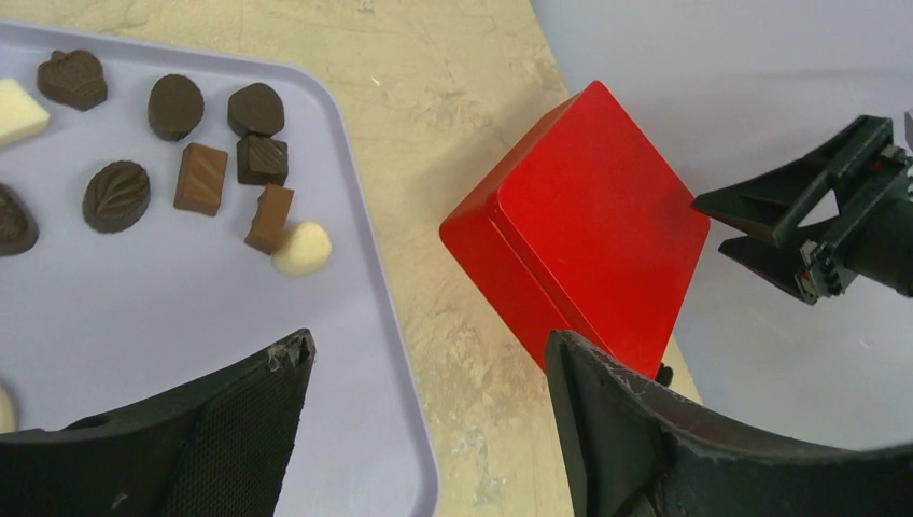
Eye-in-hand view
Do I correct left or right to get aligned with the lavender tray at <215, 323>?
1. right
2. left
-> 2.
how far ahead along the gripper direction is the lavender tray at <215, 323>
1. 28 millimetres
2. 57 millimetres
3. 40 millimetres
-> 2.
